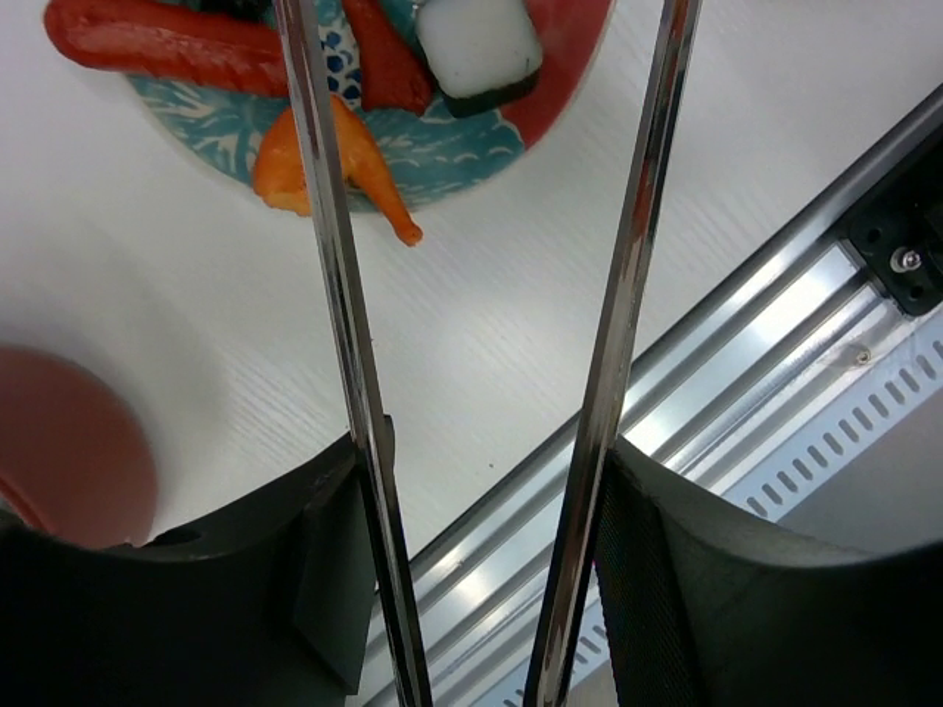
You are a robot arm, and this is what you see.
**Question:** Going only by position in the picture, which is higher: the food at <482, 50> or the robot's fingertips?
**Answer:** the food at <482, 50>

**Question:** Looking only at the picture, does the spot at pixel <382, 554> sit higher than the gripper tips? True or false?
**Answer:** false

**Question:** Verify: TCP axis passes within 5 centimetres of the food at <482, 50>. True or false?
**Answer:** true

